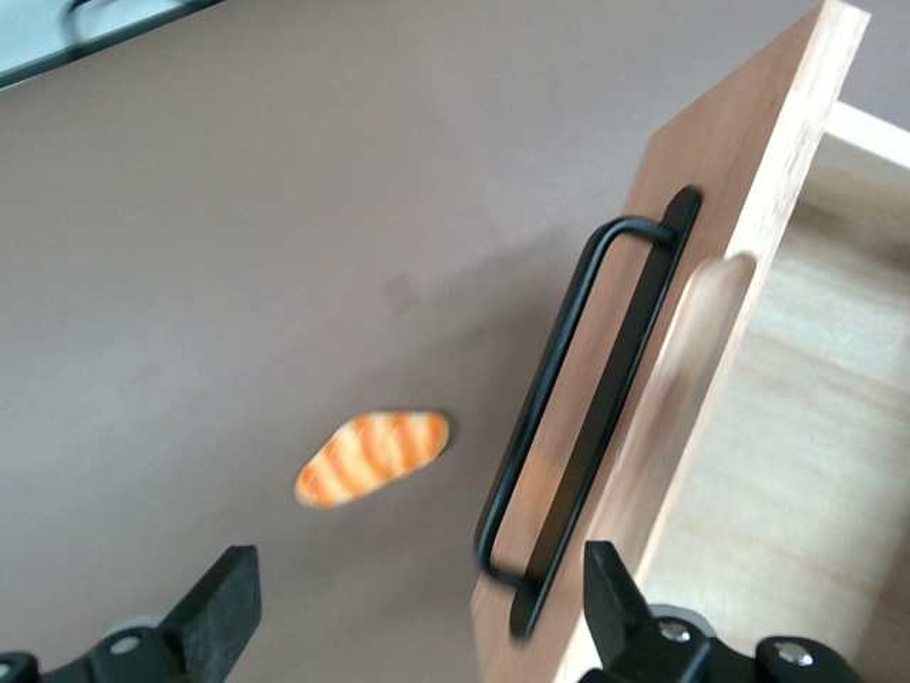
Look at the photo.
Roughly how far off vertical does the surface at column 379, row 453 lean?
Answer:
around 80 degrees
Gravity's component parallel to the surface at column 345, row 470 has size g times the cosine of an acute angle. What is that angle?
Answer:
around 77 degrees
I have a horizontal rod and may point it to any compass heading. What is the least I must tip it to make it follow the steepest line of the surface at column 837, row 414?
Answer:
around 5 degrees
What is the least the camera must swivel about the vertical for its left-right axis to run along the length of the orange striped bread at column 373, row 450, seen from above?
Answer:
around 25 degrees
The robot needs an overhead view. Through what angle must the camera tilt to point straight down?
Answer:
around 6 degrees
